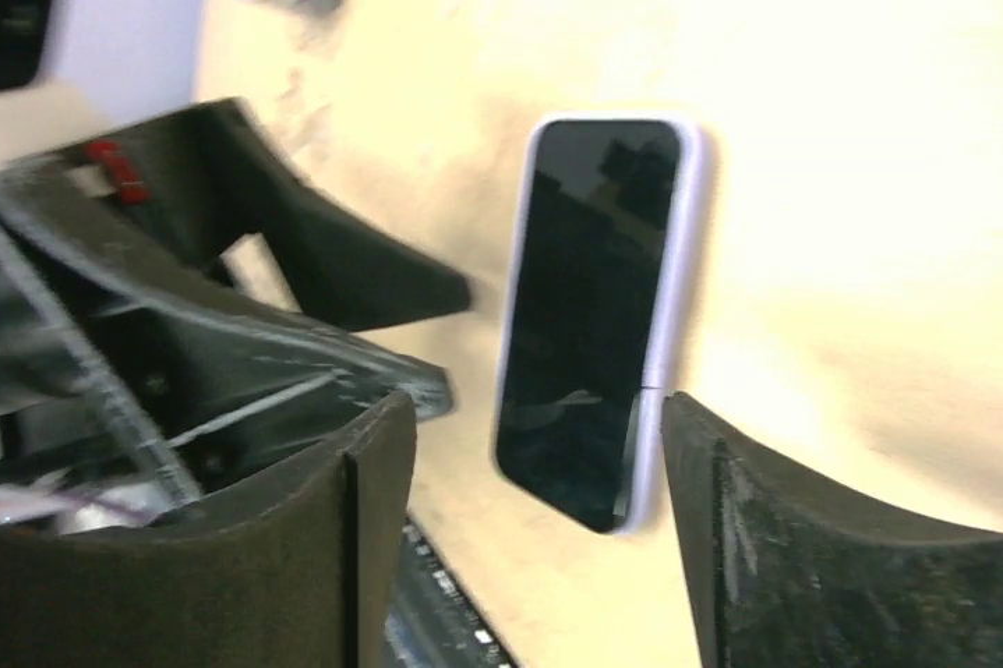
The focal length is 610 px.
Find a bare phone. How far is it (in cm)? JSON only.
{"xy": [606, 234], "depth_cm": 21.2}
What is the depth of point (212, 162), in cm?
22.1
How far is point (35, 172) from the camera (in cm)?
13.9
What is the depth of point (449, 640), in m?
0.319
